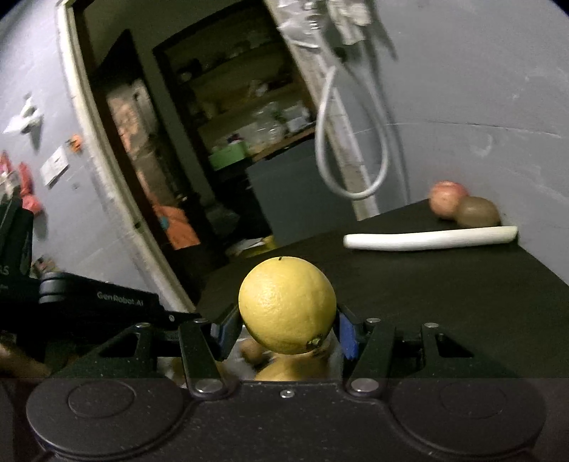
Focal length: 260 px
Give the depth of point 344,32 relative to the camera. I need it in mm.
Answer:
Somewhere near 425 millimetres.
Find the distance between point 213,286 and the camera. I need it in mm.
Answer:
Close to 481 millimetres.
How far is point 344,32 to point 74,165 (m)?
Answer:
It's about 0.946 metres.
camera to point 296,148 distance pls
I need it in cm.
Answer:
The depth is 104.1 centimetres.
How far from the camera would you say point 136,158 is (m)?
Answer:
Approximately 1.432 metres.
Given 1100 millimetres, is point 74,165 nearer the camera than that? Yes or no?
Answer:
Yes
